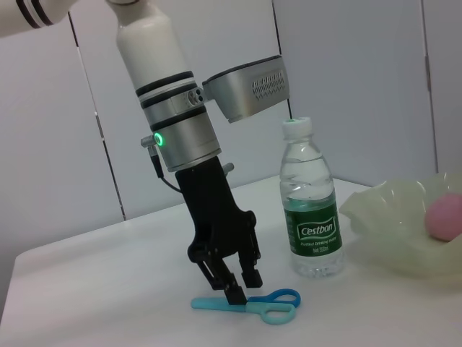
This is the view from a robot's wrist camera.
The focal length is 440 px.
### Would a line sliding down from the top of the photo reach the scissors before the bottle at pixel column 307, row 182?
no

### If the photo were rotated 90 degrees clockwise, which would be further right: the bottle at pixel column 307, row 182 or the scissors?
the bottle

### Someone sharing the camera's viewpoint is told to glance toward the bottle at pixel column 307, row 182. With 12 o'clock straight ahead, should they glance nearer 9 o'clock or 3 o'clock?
3 o'clock

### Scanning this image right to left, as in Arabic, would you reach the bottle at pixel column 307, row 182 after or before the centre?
before

